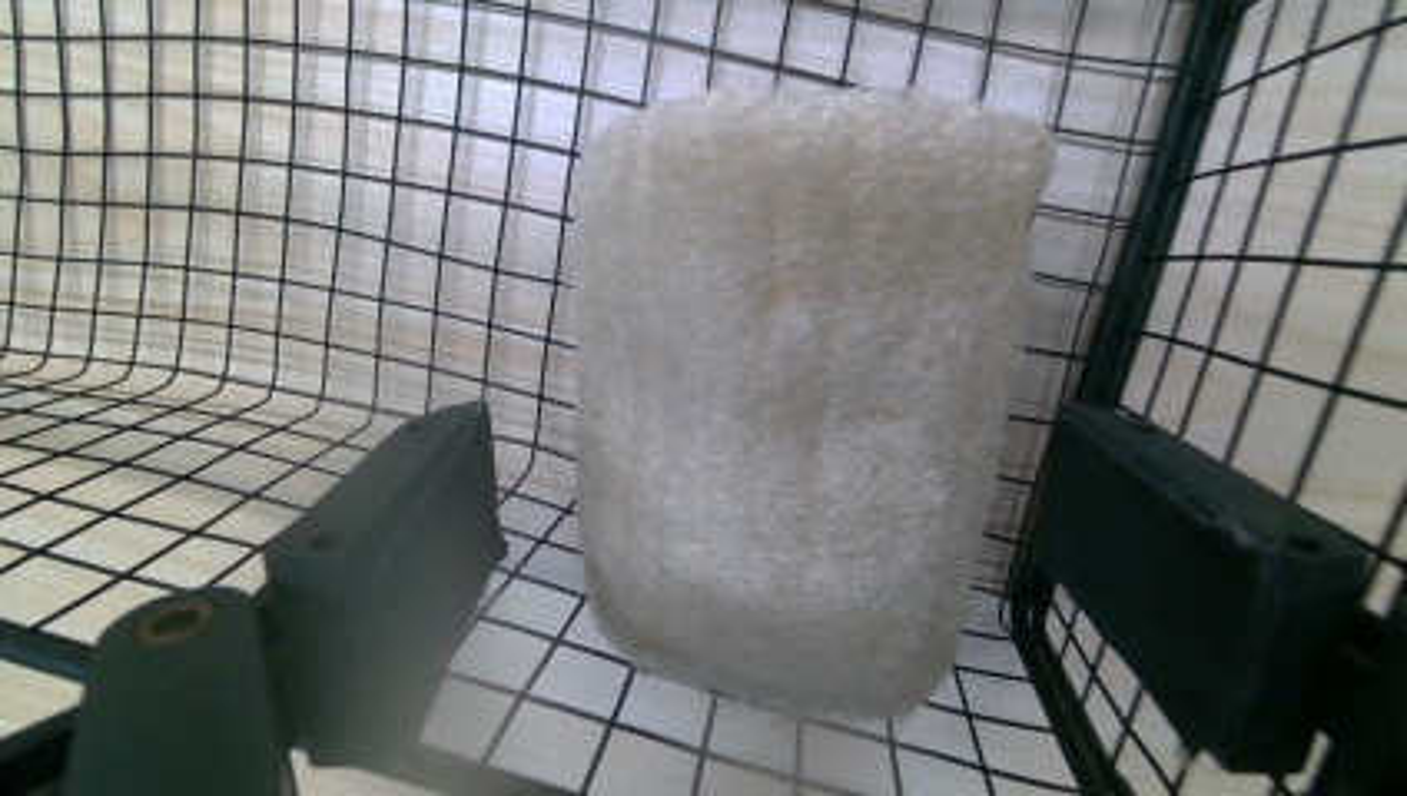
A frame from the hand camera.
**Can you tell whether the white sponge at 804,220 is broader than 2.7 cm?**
yes

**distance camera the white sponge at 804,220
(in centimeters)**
Maybe 8.0 cm.

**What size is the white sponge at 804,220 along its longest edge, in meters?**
About 0.076 m, I think.

